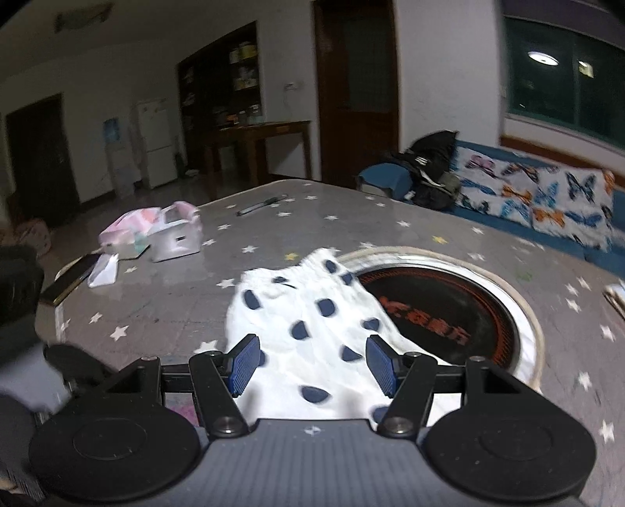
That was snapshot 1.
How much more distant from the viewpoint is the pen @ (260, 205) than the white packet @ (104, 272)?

0.24 m

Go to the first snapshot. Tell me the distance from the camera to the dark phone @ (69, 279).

0.40 m

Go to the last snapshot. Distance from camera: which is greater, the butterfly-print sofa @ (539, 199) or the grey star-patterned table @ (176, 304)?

the butterfly-print sofa

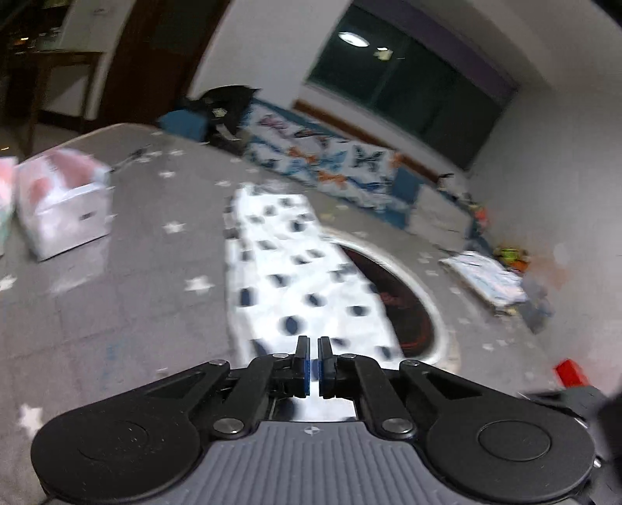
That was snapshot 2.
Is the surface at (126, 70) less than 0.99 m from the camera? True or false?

false

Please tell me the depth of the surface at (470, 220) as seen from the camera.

2.22 m

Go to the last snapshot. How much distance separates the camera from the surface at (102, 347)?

0.17 m

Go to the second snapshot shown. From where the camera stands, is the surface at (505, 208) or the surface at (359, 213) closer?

the surface at (359, 213)

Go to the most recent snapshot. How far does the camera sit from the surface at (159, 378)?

0.18 m

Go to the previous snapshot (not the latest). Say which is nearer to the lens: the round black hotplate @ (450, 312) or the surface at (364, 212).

the round black hotplate @ (450, 312)

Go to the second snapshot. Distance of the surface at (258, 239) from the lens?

0.37 m

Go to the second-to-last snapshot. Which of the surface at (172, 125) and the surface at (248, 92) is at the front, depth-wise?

the surface at (248, 92)

